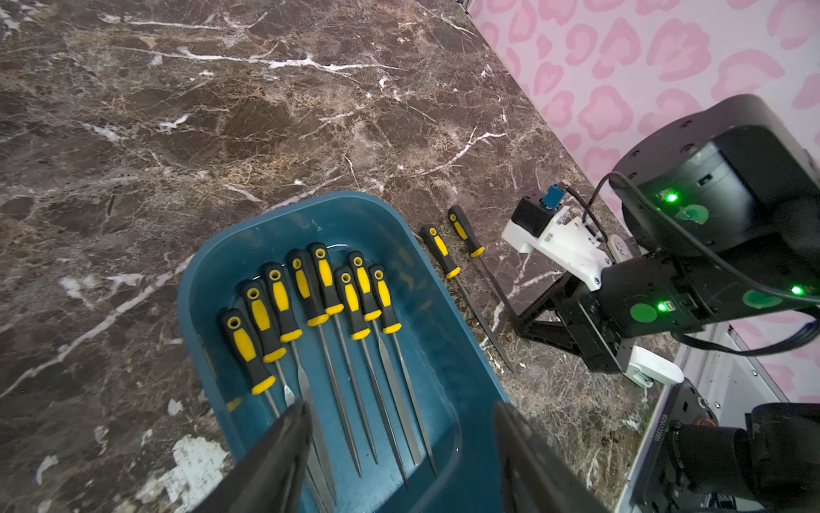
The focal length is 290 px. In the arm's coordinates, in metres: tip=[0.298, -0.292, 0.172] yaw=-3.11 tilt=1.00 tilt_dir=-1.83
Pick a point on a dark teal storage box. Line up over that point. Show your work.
Dark teal storage box: at (195, 289)
Where the gripper would land: (318, 415)
Error right in the picture ≈ -0.091 m
Error up in the picture ≈ 0.065 m
Picture right, in the arm's axes = (cos(yaw), sin(yaw)) = (cos(-3.11), sin(-3.11)) = (-1.000, -0.032)
Picture up, in the arm's axes = (-sin(yaw), cos(yaw)) = (0.032, -1.000)
Move = error right × picture right + error up × picture up = -0.091 × (-1.000, -0.032) + 0.065 × (0.032, -1.000) = (0.093, -0.062) m
Goal = tip + move = (0.298, -0.292) + (0.093, -0.062) = (0.391, -0.354) m
Length of the move = √(0.093² + (-0.062)²) = 0.112 m
Lined up before the move (within 0.02 m)? 0.112 ≥ 0.02, so no
